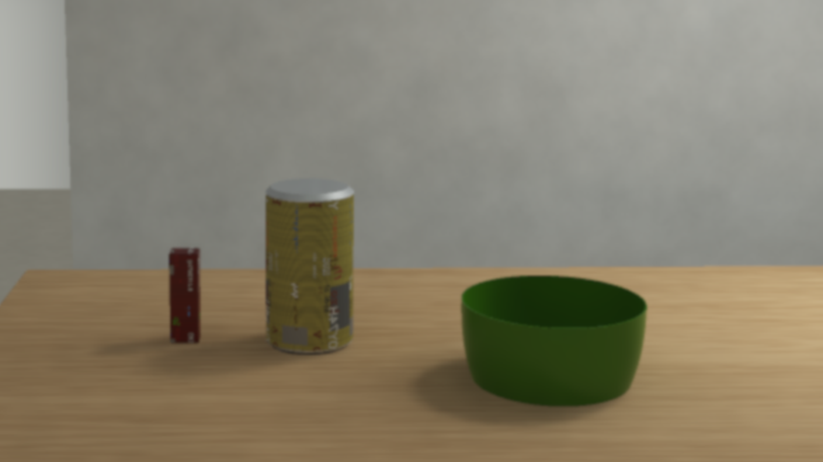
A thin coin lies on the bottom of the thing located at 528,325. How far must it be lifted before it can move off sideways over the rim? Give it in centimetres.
Roughly 5.1cm

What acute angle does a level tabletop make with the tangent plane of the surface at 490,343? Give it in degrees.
Roughly 86 deg

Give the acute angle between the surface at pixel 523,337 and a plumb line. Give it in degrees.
Roughly 2 deg

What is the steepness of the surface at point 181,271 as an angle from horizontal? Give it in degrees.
Roughly 90 deg

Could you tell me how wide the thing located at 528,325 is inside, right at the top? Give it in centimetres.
Roughly 12.7cm

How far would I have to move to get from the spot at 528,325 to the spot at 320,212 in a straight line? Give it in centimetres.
Roughly 18.1cm

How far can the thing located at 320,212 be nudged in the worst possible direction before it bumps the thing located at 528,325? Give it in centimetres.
Roughly 9.1cm

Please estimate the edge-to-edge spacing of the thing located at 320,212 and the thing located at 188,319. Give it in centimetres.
Roughly 5.1cm

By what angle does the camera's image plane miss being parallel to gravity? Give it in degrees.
Roughly 14 deg

